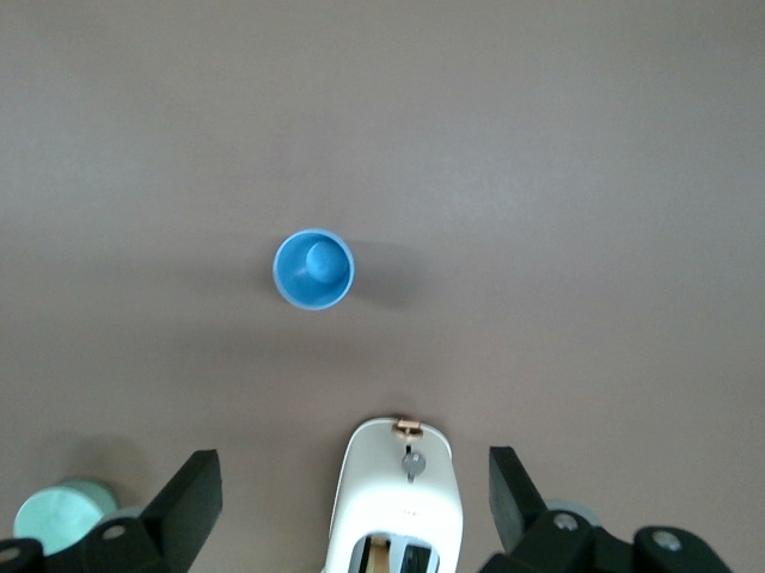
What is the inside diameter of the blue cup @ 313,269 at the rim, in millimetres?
Approx. 76 mm
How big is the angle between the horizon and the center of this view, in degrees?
Approx. 82°
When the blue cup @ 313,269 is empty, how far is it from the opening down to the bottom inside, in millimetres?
Approx. 84 mm
